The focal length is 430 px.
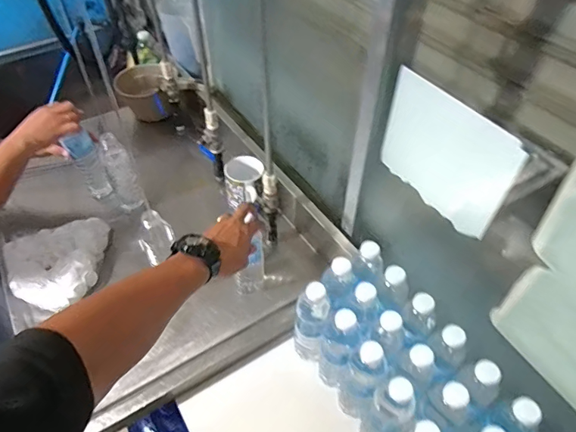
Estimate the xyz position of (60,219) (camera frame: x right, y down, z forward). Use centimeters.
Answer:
(-54.2, 0.9, 100.5)

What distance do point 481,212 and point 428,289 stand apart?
0.707 ft

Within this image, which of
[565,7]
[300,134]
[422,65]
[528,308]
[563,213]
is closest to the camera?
[563,213]

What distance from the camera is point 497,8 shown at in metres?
0.715

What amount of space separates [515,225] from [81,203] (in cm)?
91.9

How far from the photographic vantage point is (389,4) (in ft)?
1.782

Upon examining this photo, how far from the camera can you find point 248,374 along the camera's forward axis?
783 millimetres

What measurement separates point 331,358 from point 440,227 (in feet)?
0.931

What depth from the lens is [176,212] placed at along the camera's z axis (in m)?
1.055

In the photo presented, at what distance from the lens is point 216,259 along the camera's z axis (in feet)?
1.926

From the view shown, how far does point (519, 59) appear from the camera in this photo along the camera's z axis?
2.363 ft

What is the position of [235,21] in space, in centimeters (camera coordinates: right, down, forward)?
(-14.3, -52.9, 117.8)

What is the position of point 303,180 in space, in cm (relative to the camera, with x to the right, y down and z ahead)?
(3.8, -8.5, 103.3)

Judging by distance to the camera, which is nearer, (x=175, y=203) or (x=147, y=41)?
(x=175, y=203)

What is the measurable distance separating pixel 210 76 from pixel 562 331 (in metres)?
1.067

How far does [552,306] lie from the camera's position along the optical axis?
20.64 inches

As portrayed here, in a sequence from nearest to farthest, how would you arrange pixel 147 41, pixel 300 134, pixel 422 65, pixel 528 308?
pixel 528 308
pixel 422 65
pixel 300 134
pixel 147 41

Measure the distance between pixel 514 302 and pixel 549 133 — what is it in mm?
328

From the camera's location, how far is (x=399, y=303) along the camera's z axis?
72.3cm

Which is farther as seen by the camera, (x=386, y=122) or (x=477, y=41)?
(x=477, y=41)

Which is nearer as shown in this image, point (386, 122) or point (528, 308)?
point (528, 308)

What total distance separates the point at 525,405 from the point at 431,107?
0.408m

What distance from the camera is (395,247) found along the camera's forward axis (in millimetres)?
742
